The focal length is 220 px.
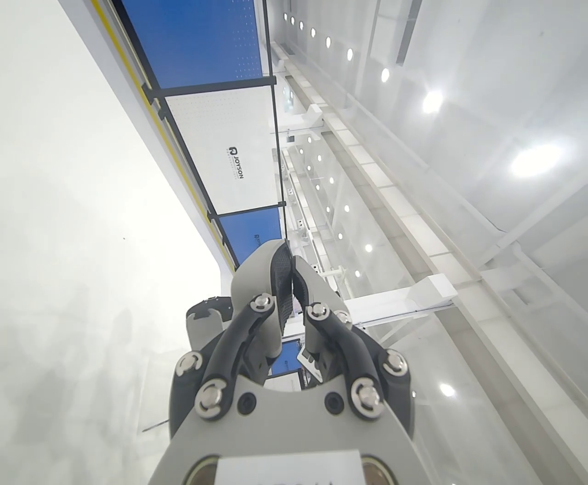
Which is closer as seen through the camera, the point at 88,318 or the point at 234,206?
the point at 88,318

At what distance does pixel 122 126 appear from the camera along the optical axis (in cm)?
35.0

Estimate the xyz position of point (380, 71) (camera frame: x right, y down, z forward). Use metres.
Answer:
(2.092, -4.464, 4.891)

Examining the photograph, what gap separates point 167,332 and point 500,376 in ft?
15.682

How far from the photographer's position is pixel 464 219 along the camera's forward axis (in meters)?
3.999

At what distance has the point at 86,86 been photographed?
0.924 feet

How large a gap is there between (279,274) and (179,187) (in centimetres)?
246.6

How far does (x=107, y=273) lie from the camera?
0.835ft

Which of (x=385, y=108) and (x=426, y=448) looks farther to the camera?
(x=385, y=108)

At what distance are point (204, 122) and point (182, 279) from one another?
7.080 ft

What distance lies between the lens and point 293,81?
7.596m

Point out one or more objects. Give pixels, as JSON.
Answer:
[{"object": "strap", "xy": [276, 138]}]

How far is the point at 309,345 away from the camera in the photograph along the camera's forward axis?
11.3 cm

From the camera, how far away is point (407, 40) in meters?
4.026

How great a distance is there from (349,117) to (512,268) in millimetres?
5672

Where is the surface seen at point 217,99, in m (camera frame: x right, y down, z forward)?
(-0.692, -1.446, 1.880)

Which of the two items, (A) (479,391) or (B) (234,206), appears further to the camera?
(A) (479,391)

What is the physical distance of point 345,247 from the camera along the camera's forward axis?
264.68 inches
